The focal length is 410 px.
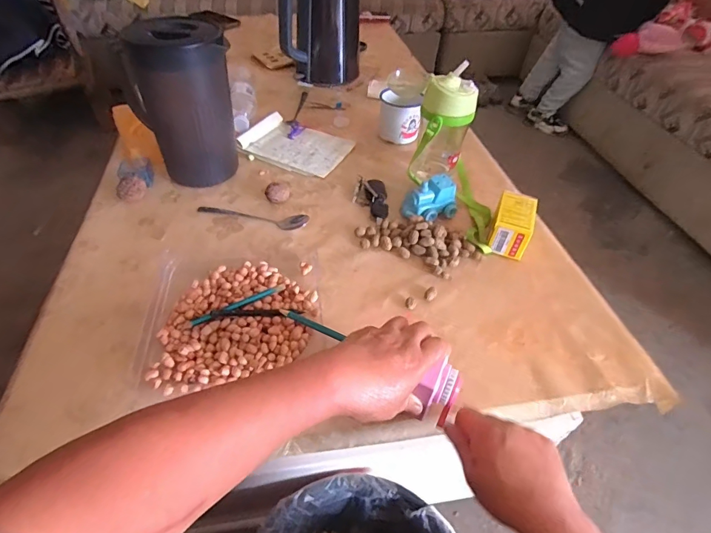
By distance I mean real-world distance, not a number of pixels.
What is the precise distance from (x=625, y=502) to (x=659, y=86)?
49.25 inches

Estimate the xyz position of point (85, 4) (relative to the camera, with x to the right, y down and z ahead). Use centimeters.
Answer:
(-105.3, -101.9, 156.1)

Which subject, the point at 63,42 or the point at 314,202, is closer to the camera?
the point at 314,202

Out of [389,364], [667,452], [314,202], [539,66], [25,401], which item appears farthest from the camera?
[539,66]

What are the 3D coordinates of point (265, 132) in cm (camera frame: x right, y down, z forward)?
(-17.5, -25.9, 78.7)

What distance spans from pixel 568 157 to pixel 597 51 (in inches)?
15.09

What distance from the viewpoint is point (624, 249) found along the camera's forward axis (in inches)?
52.34

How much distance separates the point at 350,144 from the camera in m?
0.778

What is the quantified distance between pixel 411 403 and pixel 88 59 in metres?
1.858

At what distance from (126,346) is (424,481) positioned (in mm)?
578

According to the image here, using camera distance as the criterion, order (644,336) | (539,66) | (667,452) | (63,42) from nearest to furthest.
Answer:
(667,452)
(644,336)
(63,42)
(539,66)

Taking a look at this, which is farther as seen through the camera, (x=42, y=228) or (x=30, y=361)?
(x=42, y=228)

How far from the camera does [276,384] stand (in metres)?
0.298

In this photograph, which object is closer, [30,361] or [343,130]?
[30,361]

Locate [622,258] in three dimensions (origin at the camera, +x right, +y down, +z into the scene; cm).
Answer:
(82.1, -2.5, 129.8)

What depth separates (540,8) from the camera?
6.339 ft

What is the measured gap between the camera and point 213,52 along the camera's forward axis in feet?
1.850

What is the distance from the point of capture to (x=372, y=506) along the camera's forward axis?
0.537 m

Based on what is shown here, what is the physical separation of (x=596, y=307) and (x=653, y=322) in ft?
2.519

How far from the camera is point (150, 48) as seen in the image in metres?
0.509

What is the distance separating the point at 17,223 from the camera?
1251 millimetres

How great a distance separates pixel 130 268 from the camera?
1.755ft

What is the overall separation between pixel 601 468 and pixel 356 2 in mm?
1105
